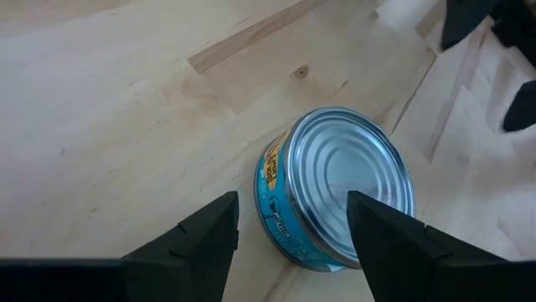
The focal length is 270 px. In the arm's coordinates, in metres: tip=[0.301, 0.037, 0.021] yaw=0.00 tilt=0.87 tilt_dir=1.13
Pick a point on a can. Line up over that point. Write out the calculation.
Can: pixel (336, 201)
Where the gripper would land: (288, 204)
Gap right in the image ≈ 0.023 m
Gap up in the image ≈ 0.003 m
Image right, in the arm's axes = (cos(yaw), sin(yaw)) = (cos(0.00), sin(0.00)) = (1.000, 0.000)
Image up, in the arm's axes = (-sin(yaw), cos(yaw)) = (0.000, 1.000)
Move = gap right × image right + gap up × image up = 0.023 × (1.000, 0.000) + 0.003 × (0.000, 1.000) = (0.023, 0.003) m
Goal = tip + move = (0.301, 0.037) + (0.023, 0.003) = (0.324, 0.040) m
Length of the move = √(0.023² + 0.003²) = 0.023 m
Already lined up (within 0.02 m)? 0.023 ≥ 0.02, so no
